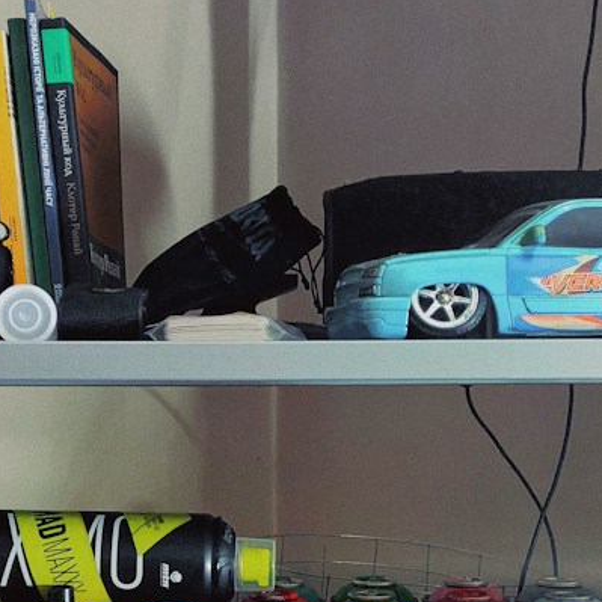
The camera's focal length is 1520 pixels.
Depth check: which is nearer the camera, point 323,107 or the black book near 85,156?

It's the black book near 85,156.

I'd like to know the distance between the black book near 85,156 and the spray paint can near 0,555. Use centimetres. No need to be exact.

I get 28 cm.

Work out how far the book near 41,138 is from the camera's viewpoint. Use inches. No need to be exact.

The book near 41,138 sits about 40 in away.

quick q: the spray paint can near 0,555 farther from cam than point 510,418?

no

